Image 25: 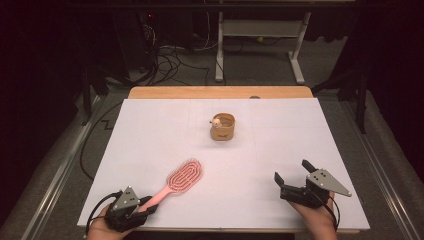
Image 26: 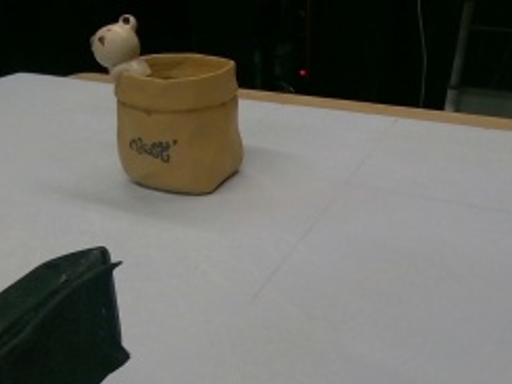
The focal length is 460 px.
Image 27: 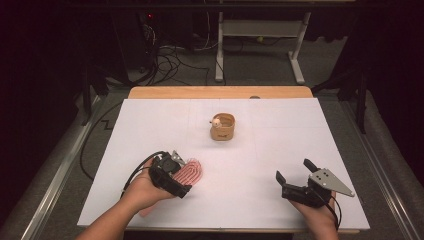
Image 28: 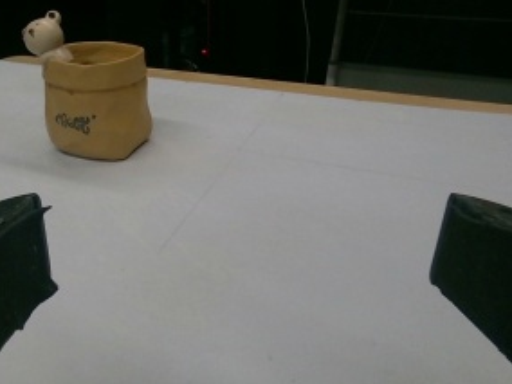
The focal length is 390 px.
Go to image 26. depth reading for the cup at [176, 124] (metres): 0.28
